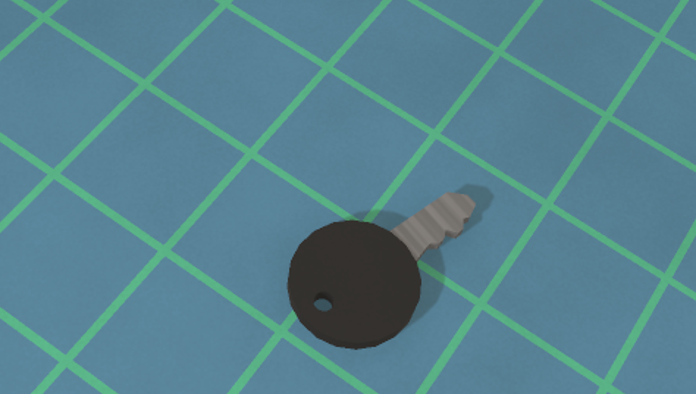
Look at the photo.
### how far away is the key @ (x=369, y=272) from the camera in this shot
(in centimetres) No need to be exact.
19

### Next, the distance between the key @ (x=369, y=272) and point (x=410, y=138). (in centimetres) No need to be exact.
4

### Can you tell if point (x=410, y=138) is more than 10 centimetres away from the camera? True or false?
True

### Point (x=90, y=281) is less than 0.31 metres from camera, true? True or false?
True

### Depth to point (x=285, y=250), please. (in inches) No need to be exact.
8

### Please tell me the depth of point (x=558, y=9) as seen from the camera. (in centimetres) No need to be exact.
23

